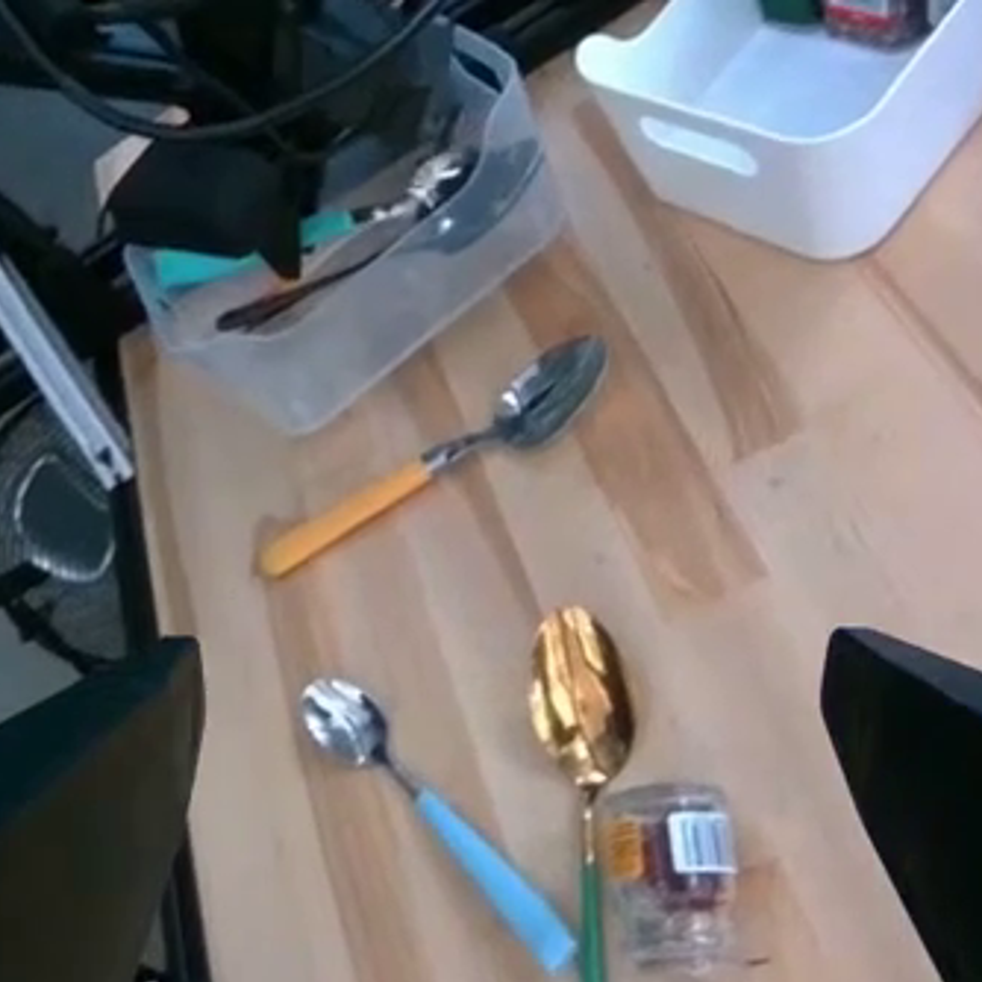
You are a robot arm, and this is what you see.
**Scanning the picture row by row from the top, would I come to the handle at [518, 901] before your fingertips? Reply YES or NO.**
NO.

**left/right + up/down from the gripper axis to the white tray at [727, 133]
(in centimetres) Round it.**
You'd move 10 centimetres right and 7 centimetres up.

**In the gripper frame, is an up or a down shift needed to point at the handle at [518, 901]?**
It's down in the gripper's frame.

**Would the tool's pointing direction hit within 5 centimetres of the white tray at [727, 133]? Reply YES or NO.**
NO

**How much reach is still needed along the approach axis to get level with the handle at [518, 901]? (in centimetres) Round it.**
Something like 18 centimetres.

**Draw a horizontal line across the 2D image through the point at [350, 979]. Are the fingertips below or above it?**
In the 2D image, the fingertips are above the point at [350, 979].

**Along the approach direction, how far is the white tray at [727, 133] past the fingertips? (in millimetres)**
Around 294 millimetres forward.

